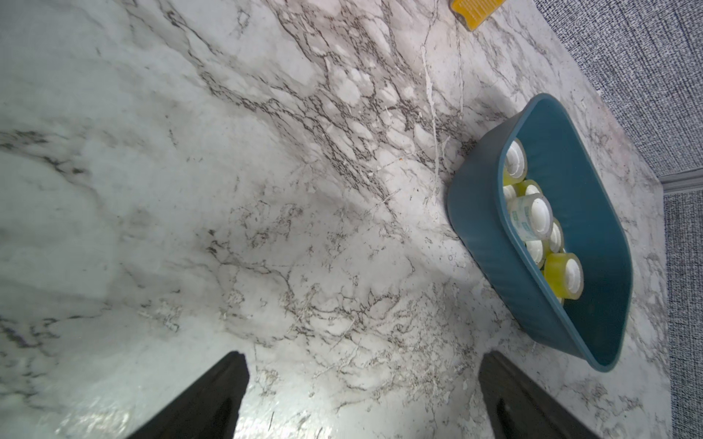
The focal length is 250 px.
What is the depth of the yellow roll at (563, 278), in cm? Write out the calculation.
Physical size ≈ 4.5 cm
Opposite edges: (563, 253), (563, 297)
Size in the image = 297 - 253 = 44 px
Distance = focal length · physical size / size in the image = 250 · 4.5 / 44 = 25.6 cm
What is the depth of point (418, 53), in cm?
24.5
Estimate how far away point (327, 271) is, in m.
0.177
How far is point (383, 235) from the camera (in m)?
0.203
